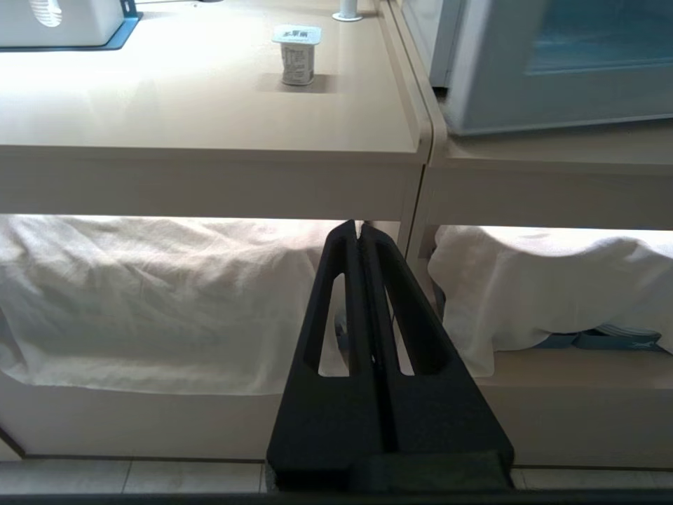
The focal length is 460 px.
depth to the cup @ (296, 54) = 595 millimetres.
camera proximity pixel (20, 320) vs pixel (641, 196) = Pixel (641, 196).
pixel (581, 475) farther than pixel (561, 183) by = 612 millimetres.
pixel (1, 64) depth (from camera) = 647 millimetres.
